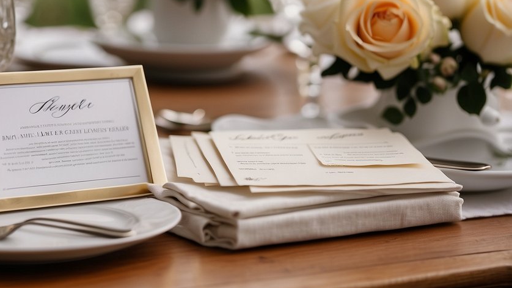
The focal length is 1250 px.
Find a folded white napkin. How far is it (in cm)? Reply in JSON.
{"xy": [292, 213], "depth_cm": 86.9}
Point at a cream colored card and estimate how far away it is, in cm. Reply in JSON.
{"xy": [303, 162], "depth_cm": 93.3}
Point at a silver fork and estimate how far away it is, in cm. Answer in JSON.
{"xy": [14, 227], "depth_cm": 83.4}
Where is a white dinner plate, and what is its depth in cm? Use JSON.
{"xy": [27, 235], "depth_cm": 83.6}
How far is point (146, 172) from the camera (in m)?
0.923
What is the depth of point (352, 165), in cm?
93.4
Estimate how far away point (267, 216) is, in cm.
86.2
